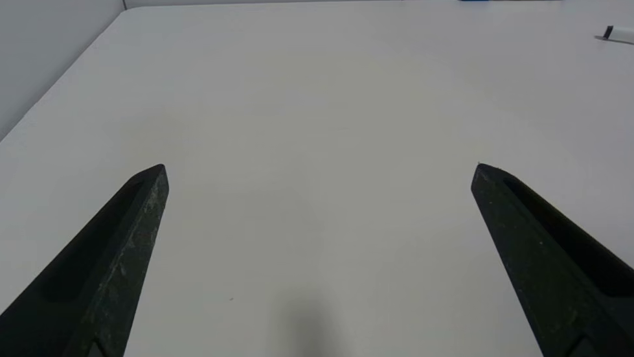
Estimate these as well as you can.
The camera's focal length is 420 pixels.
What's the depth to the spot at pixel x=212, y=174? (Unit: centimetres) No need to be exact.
32 centimetres
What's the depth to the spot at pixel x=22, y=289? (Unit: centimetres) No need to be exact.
24 centimetres
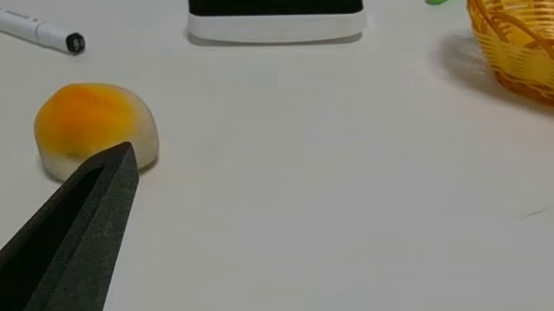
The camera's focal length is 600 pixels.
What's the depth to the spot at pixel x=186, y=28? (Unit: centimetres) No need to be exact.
48 centimetres
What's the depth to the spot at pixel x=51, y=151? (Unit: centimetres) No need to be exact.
31 centimetres
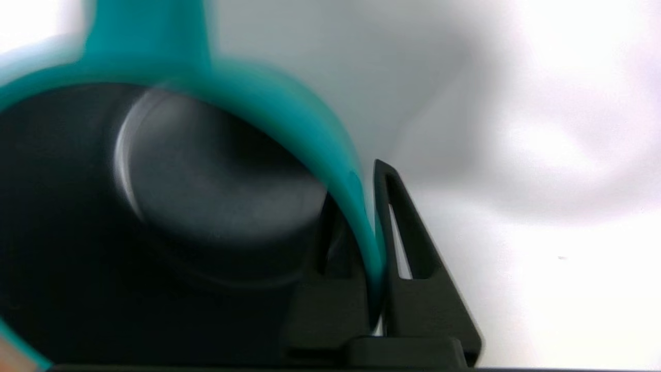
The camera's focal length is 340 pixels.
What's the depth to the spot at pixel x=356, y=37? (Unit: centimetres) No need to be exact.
14 centimetres
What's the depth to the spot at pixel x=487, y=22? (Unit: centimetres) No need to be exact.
13 centimetres
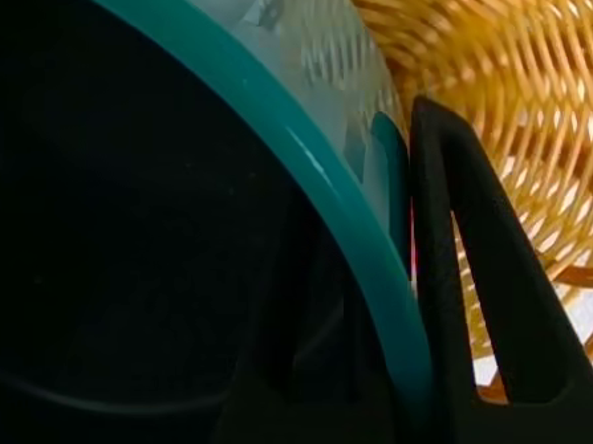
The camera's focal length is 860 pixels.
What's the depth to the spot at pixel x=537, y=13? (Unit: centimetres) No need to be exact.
16 centimetres
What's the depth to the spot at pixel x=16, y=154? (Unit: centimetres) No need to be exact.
11 centimetres
